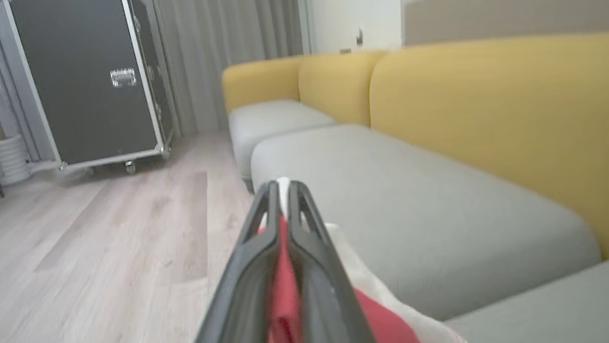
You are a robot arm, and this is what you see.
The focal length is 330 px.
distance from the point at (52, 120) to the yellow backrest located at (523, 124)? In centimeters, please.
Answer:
249
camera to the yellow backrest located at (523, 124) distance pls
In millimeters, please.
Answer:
843
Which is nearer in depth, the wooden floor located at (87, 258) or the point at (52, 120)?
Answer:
wooden floor located at (87, 258)
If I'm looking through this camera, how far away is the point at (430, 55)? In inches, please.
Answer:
48
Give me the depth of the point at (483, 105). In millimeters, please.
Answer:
956
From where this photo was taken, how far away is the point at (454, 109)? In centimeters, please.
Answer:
107
